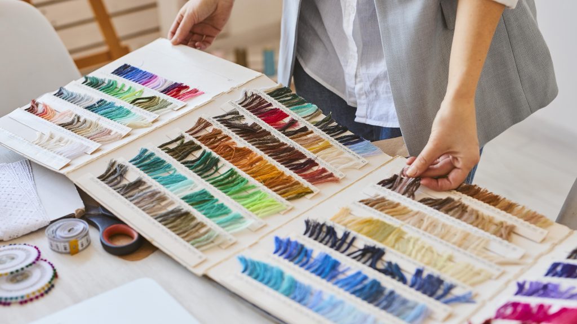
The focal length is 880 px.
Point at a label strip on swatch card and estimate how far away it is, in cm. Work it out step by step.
Location: (415, 205)
Edges: (370, 185), (523, 255)
Size in pixels = √((523 − 370)² + (255 − 185)²) = 168 px
True size ≈ 20.9 cm
Depth = focal length × true size / size in pixels = 880 × 20.9 / 168 = 109.5 cm
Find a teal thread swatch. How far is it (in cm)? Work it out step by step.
Location: (223, 179)
Edges: (167, 142), (276, 212)
Size in pixels = √((276 − 167)² + (212 − 142)²) = 130 px
True size ≈ 17.6 cm
Depth = focal length × true size / size in pixels = 880 × 17.6 / 130 = 119.1 cm
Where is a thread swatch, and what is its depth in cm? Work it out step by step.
Location: (411, 247)
Edges: (336, 214), (486, 279)
Size in pixels = √((486 − 336)² + (279 − 214)²) = 163 px
True size ≈ 20.0 cm
Depth = focal length × true size / size in pixels = 880 × 20.0 / 163 = 108.0 cm
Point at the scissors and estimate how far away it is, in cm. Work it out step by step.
Location: (112, 230)
Edges: (86, 207), (134, 251)
Size in pixels = √((134 − 86)² + (251 − 207)²) = 65 px
True size ≈ 8.4 cm
Depth = focal length × true size / size in pixels = 880 × 8.4 / 65 = 113.7 cm
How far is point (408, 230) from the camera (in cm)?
109.6
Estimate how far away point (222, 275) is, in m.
1.044
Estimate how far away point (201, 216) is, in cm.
112.3
